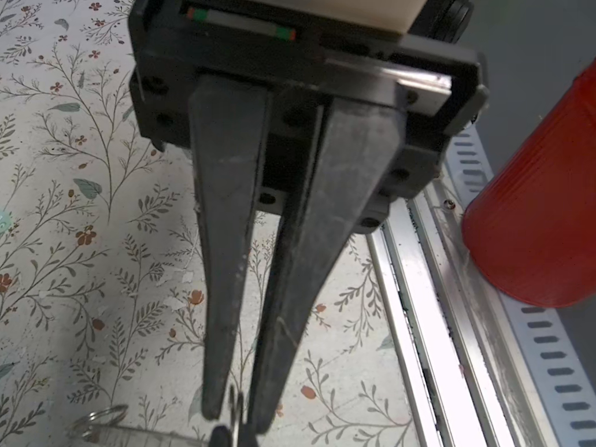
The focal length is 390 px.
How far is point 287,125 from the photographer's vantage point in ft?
0.371

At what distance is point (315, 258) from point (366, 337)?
23.5 cm

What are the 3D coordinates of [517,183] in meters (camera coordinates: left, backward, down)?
(-0.152, -0.310, -0.027)

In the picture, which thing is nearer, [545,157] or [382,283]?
[545,157]

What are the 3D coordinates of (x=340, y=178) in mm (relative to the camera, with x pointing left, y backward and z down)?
(-10, -99, -10)

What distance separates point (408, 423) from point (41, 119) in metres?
0.432

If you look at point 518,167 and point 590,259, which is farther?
point 518,167

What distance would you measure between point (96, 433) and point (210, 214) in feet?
0.794

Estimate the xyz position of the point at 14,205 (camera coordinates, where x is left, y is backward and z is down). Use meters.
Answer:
(0.266, -0.326, -0.016)

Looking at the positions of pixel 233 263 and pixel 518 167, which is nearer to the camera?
pixel 233 263

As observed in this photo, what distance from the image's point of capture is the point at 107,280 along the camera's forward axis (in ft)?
1.001

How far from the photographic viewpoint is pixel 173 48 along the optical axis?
0.097 m

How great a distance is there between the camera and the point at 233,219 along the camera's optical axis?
9.4cm

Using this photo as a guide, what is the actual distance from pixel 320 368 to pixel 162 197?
19.7cm

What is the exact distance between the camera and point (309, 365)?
0.978ft

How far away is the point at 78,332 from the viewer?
0.282 m

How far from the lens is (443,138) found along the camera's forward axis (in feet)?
0.436

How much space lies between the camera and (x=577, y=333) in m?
0.341

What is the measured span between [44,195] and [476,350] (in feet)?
1.281

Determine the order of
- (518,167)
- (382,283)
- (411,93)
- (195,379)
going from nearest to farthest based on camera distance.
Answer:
(411,93) → (195,379) → (518,167) → (382,283)

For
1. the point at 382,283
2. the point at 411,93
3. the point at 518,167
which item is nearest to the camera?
the point at 411,93

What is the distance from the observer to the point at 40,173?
347 mm

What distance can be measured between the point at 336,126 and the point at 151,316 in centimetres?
25.1
